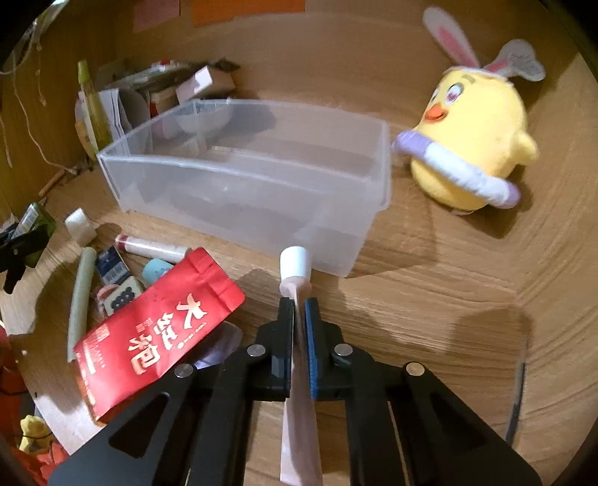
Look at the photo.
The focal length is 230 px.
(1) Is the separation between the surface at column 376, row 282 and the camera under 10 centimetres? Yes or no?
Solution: No.
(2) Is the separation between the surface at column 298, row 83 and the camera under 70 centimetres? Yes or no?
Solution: Yes.
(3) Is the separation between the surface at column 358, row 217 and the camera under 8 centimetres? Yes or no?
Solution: No.
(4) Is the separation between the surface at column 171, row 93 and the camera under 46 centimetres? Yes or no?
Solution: Yes.
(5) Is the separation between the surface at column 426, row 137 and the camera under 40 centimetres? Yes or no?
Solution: Yes.
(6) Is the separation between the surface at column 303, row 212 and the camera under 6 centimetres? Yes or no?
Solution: No.
